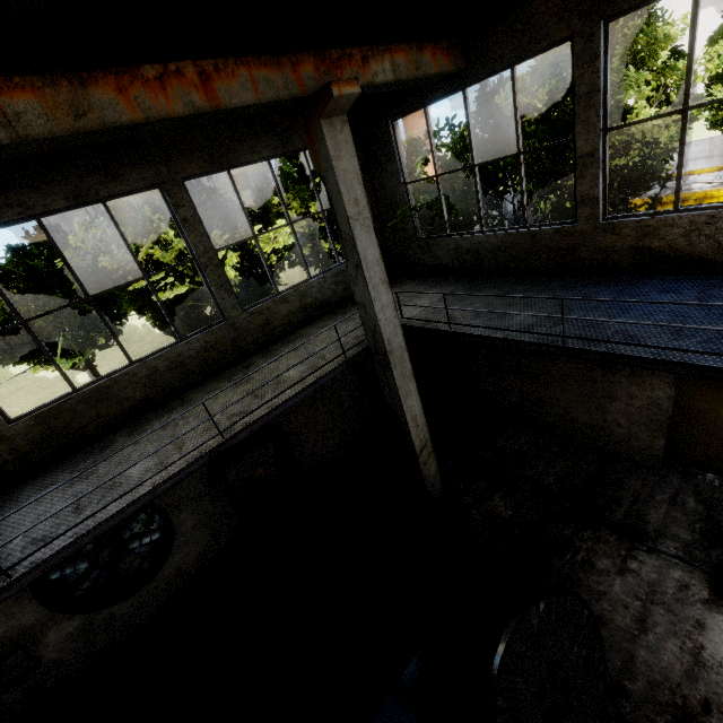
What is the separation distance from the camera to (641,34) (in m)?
10.4

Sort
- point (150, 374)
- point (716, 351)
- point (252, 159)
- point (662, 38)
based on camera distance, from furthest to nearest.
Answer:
point (662, 38) > point (252, 159) > point (150, 374) > point (716, 351)

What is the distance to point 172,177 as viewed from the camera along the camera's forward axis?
6.36m

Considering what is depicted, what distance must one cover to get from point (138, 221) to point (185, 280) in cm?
292

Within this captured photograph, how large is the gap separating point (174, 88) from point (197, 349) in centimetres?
449

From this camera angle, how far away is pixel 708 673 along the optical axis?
15.3ft

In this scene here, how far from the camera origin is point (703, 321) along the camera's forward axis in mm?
4406

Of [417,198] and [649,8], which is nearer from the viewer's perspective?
[417,198]

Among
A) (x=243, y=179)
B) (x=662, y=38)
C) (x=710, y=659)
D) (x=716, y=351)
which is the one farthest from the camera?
(x=243, y=179)

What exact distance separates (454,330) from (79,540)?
5881 millimetres

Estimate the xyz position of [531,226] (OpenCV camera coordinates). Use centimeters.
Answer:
(323, -257, 687)

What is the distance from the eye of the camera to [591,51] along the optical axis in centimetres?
504

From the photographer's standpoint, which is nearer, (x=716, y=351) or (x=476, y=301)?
(x=716, y=351)

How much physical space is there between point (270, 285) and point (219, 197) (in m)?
4.20

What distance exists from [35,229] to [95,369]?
23.4ft

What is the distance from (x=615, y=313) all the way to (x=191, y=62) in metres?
6.04

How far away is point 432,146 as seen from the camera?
7527 mm

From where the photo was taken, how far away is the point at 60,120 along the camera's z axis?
3.19 meters

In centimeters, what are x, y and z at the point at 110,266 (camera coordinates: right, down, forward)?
(-755, -287, 1085)

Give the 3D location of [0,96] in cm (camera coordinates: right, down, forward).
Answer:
(-294, -216, 294)

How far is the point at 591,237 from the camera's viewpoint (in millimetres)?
6176

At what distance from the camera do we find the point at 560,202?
9375 mm

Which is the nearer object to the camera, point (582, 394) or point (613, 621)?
point (613, 621)
